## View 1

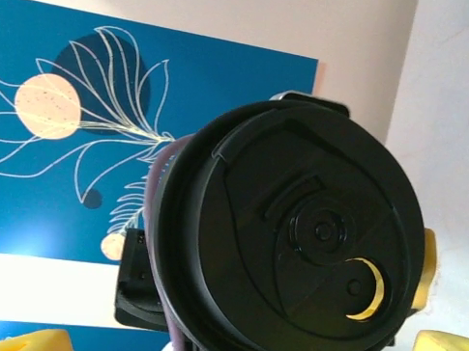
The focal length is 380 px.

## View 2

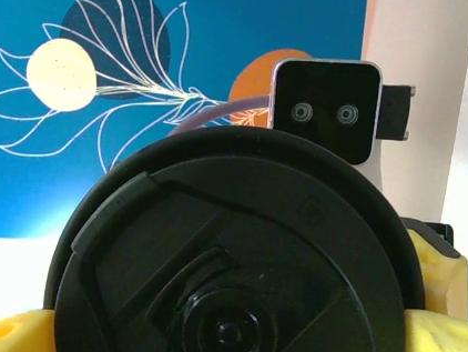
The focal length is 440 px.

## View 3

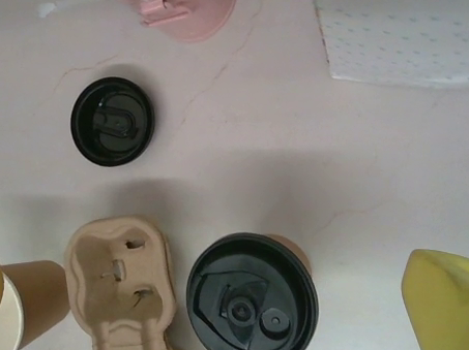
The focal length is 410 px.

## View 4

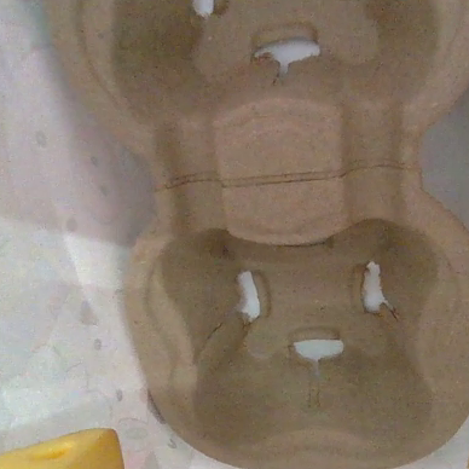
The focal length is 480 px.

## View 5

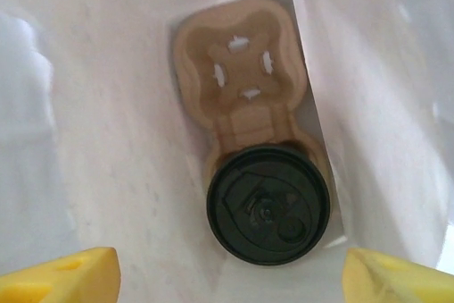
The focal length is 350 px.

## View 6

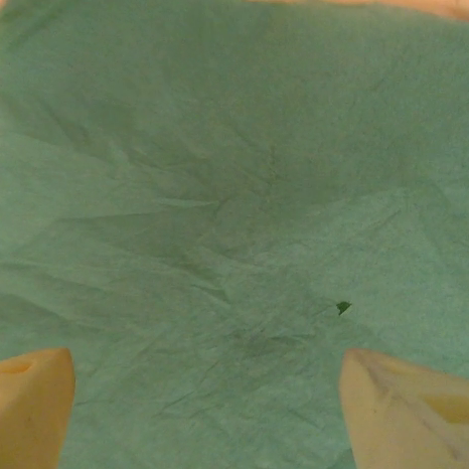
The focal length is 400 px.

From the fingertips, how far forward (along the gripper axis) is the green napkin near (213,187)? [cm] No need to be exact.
6 centimeters

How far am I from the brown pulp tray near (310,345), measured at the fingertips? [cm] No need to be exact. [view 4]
10 centimeters

